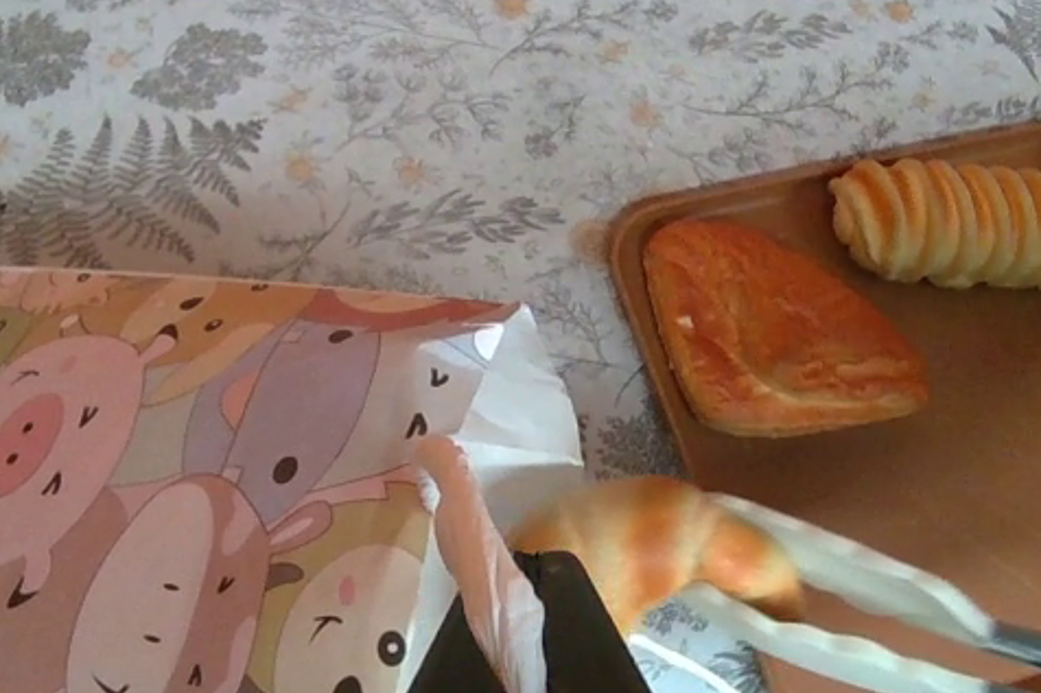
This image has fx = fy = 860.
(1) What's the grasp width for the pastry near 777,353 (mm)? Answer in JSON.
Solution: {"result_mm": 99}
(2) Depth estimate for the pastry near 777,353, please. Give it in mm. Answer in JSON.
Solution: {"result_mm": 381}
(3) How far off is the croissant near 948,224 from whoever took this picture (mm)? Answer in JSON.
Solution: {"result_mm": 421}
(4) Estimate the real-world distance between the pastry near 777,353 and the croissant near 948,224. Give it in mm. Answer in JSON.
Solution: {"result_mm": 122}
